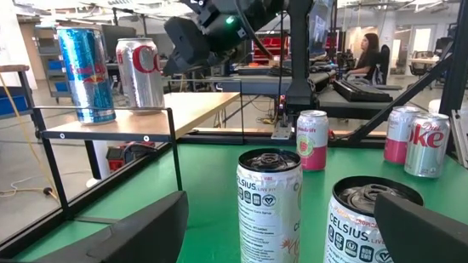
(1) Using only one horizontal arrow key, which one, left or right, walks a crosshair from the pink can at pixel [312, 122] onto the Diet Coke can at pixel [430, 131]?
[A] right
[B] left
Solution: A
(2) Would turning the camera left swing it away from or toward the blue can at pixel [80, 41]?
[A] away from
[B] toward
Solution: B
(3) A point further along the ray from the blue can at pixel [80, 41] past the pink can at pixel [312, 122] lies on which side of the pink can at pixel [312, 122], left or right?
[A] left
[B] right
Solution: B
